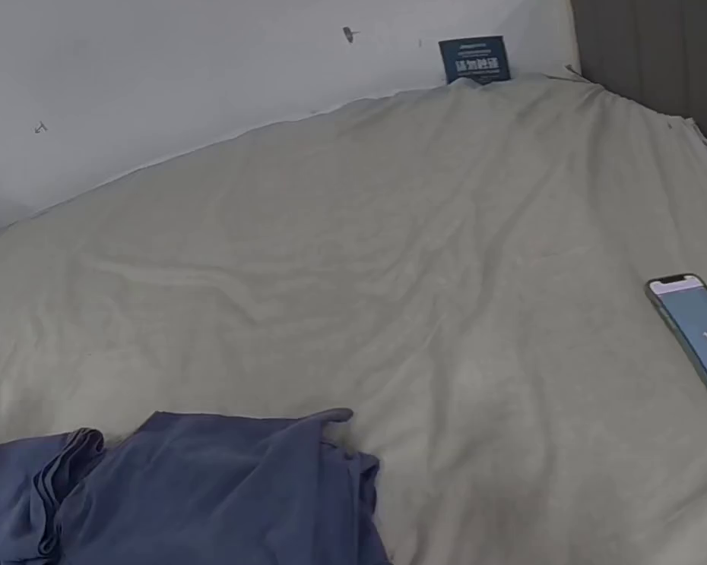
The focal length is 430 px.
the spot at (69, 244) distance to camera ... 75.4 centimeters
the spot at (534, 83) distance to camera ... 93.3 centimeters
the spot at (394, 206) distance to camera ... 54.0 centimeters
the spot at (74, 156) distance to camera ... 119.9 centimeters
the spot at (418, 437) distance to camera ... 28.1 centimeters
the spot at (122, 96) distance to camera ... 111.0 centimeters
